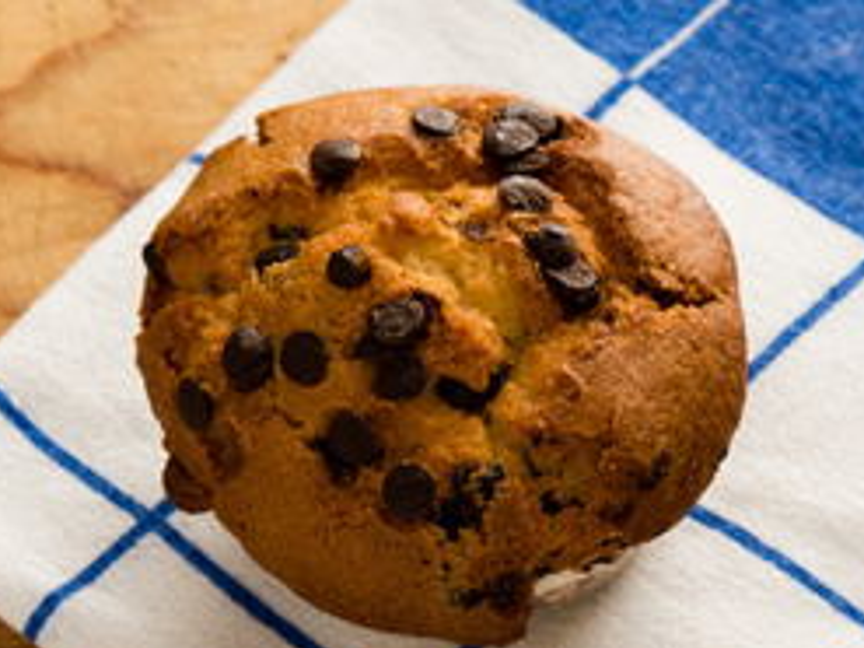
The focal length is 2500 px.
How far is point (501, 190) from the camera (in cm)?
34.7
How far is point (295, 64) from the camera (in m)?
0.425
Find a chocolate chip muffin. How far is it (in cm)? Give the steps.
Location: (438, 355)
Endpoints: (138, 348), (739, 355)
Size in the image = sqrt((739 - 138)^2 + (355 - 348)^2) = 601 px
Physical size ≈ 8.3 cm
Distance = focal length * physical size / size in the image = 2500 * 8.3 / 601 = 34.5 cm
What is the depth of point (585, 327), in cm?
34.3
